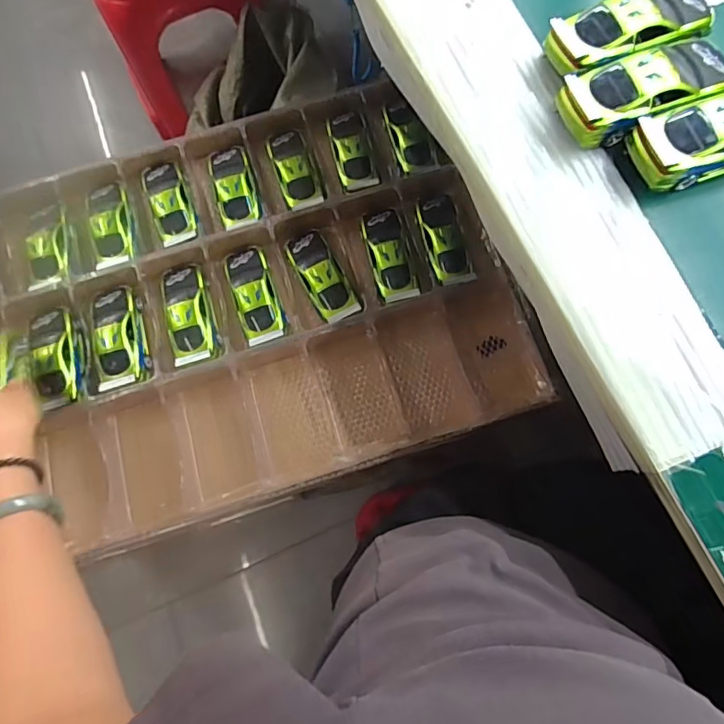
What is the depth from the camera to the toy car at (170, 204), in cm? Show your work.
Edges: (157, 165), (183, 242)
Physical size across the view ≈ 10.4 cm
Apparent size = √((183 - 157)² + (242 - 165)²) = 81 px
Focal length ≈ 510 px
Distance from the camera = focal length · physical size / apparent size = 510 · 10.4 / 81 = 65.5 cm
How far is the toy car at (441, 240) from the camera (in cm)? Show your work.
Edges: (433, 197), (457, 283)
Physical size across the view ≈ 10.7 cm
Apparent size = √((457 - 433)² + (283 - 197)²) = 89 px
Distance from the camera = focal length · physical size / apparent size = 510 · 10.7 / 89 = 61.3 cm
